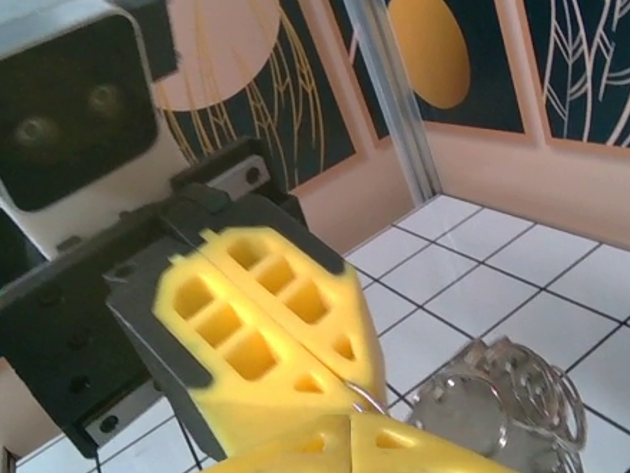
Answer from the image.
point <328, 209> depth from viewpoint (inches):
35.0
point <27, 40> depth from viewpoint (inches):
4.5
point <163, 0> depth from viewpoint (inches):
5.6
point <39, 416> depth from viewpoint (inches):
30.4
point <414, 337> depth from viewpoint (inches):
24.8
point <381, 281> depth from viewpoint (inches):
29.5
